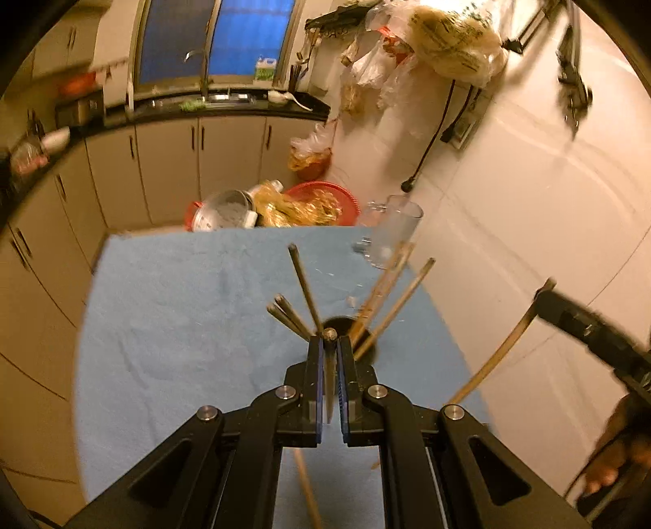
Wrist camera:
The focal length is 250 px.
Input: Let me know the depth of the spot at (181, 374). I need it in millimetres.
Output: ~294 mm
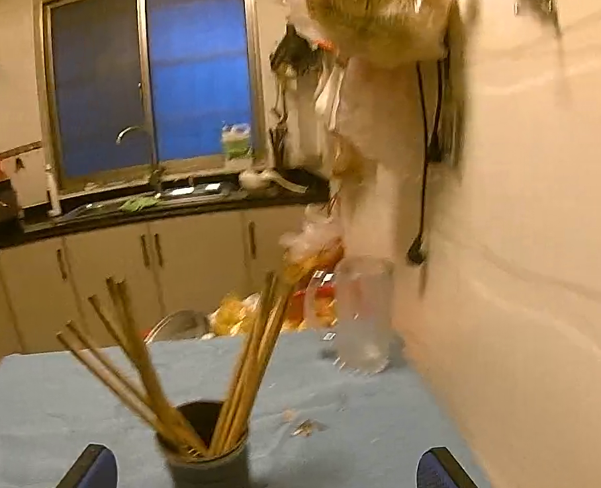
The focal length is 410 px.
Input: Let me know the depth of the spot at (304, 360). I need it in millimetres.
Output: ~581 mm
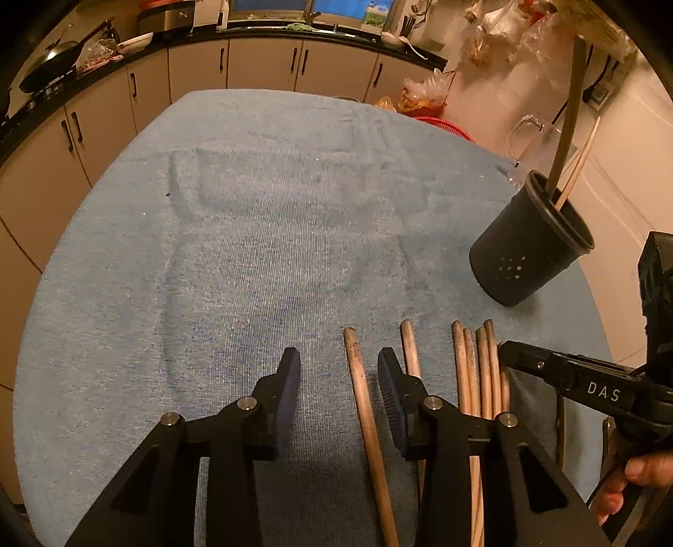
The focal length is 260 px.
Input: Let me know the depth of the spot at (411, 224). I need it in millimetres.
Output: ~213 mm
